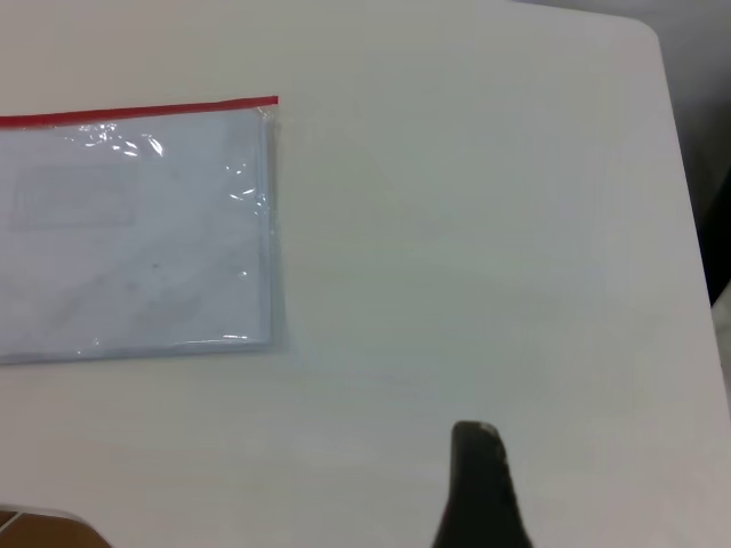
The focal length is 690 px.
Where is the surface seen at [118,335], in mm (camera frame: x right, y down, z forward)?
(-170, 39, 492)

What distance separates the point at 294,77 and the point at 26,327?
0.313 metres

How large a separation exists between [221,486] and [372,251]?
0.209 m

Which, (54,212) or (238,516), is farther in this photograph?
(54,212)

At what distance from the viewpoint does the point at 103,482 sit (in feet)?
1.447

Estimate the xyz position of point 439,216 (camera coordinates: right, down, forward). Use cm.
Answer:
(6.5, -5.2, 56.8)

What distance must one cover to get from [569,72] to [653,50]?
10.1 centimetres

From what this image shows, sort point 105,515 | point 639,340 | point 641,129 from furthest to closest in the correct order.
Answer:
point 641,129 → point 639,340 → point 105,515

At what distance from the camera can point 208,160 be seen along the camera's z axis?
575 mm

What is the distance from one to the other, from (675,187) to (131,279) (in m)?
0.458

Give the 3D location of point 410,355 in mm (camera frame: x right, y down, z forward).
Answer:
(37, 55, 503)

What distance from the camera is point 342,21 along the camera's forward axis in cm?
68.0

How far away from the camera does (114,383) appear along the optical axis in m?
0.475

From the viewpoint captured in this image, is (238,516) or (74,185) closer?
(238,516)

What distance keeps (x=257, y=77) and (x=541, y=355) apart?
0.349 meters

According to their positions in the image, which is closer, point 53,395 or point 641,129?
point 53,395

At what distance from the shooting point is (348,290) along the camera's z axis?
52.6cm

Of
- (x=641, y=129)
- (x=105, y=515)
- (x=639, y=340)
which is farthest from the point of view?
(x=641, y=129)

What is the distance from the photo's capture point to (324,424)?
1.548ft

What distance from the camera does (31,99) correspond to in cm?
59.1

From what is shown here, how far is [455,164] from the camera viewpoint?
0.597 metres

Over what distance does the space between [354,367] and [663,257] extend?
0.272 m

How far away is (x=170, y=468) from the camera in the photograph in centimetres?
44.9
